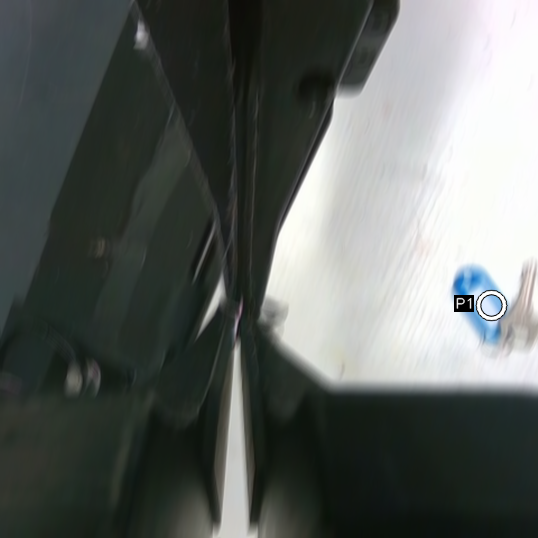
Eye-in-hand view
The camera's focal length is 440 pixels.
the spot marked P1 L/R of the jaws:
right
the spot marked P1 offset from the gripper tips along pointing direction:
8.4 cm
